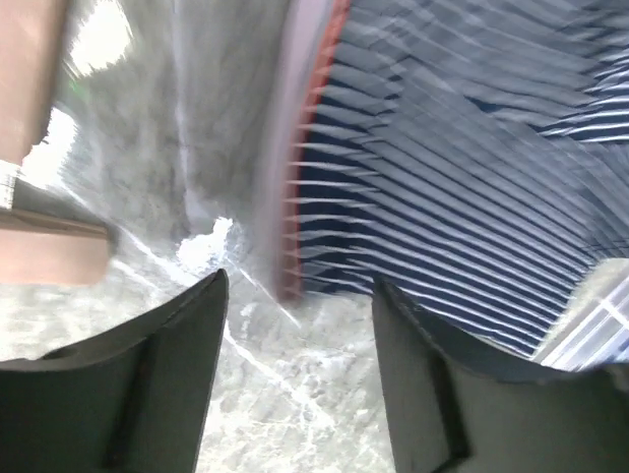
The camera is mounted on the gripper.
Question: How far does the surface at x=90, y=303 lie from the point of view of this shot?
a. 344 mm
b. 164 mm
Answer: b.

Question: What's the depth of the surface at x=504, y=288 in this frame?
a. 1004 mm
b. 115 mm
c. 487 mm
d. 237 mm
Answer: d.

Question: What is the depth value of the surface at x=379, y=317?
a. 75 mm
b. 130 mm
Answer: b.

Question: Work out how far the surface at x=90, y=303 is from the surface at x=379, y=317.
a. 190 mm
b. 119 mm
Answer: b.

